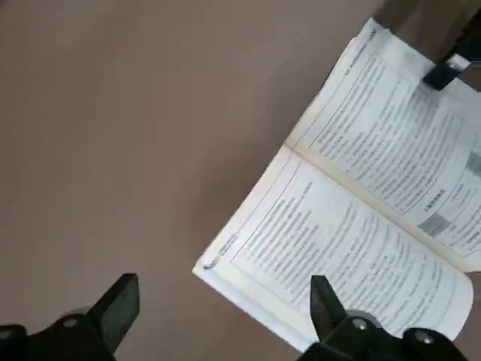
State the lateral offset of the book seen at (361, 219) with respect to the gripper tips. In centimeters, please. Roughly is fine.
12 cm right.

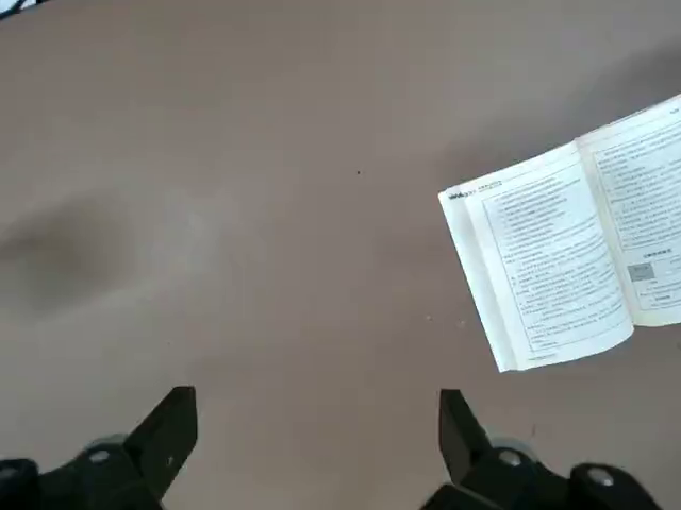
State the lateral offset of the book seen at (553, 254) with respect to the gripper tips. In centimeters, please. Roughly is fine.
24 cm right.

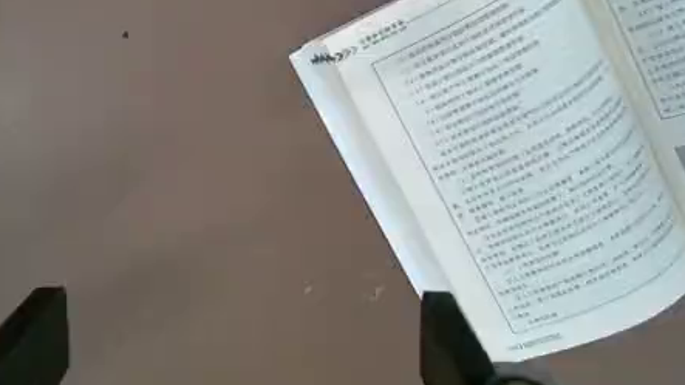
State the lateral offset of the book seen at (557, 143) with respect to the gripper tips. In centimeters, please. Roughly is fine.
16 cm right.

